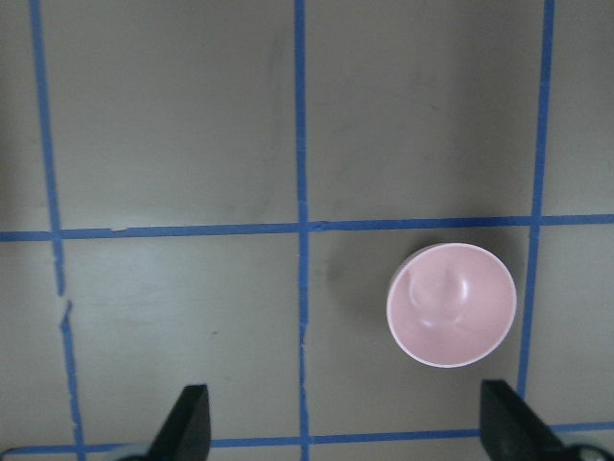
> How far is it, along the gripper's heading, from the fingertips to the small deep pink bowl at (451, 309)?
around 0.296 metres
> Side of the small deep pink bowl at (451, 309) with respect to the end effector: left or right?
right
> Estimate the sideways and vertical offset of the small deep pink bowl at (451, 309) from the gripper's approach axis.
0.132 metres to the right; 0.053 metres down
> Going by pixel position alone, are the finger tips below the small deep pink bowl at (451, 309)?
yes
